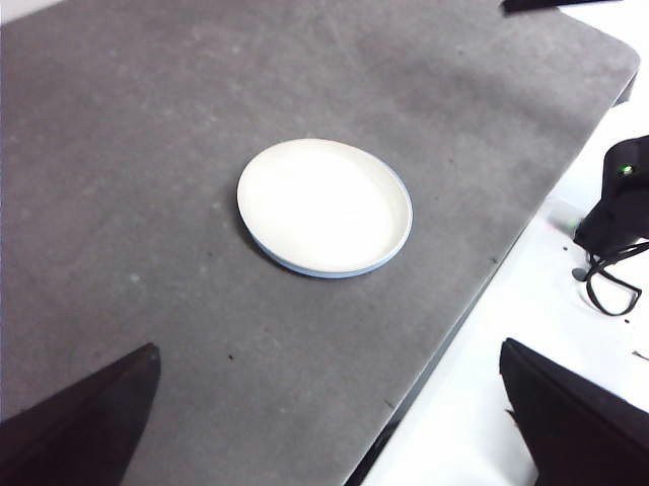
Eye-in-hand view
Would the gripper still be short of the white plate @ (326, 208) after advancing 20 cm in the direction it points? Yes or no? yes
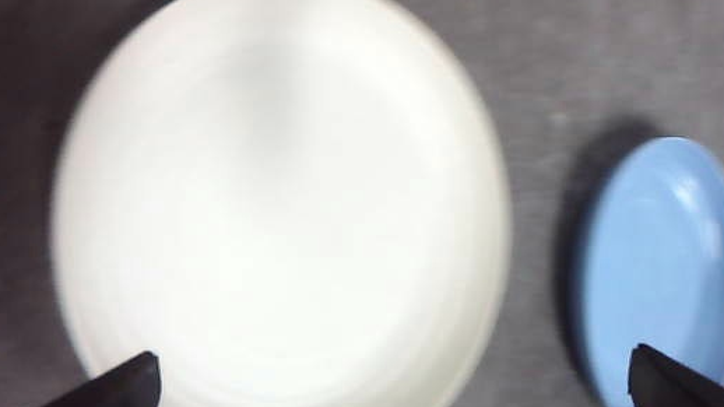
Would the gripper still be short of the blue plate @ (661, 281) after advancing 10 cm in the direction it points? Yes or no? yes
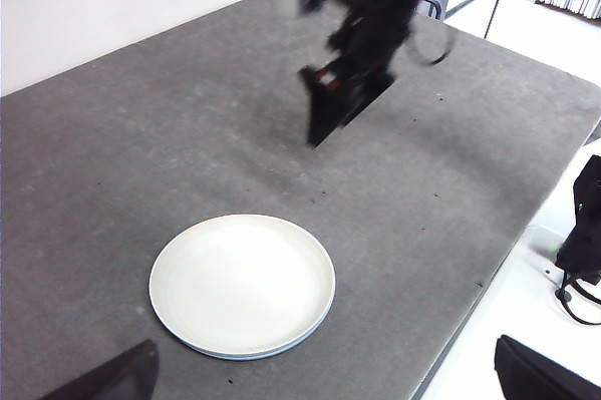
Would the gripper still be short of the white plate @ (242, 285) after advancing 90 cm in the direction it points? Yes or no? no
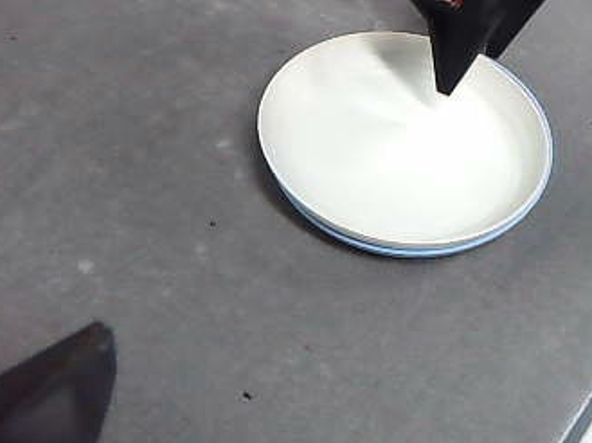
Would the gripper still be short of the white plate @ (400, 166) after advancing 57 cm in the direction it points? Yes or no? no
